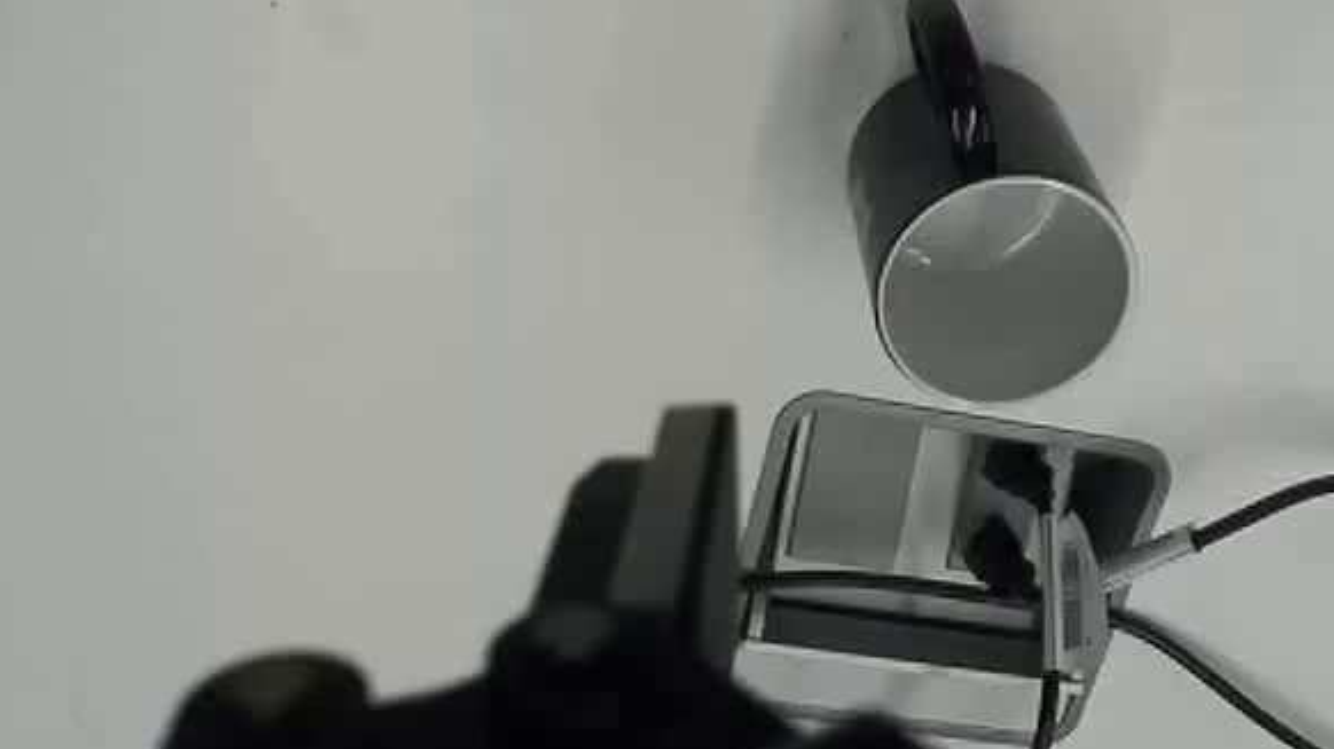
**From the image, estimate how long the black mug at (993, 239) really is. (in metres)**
approx. 0.115 m

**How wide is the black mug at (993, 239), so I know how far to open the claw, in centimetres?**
approx. 7.6 cm

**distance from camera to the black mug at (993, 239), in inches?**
approx. 23.1 in

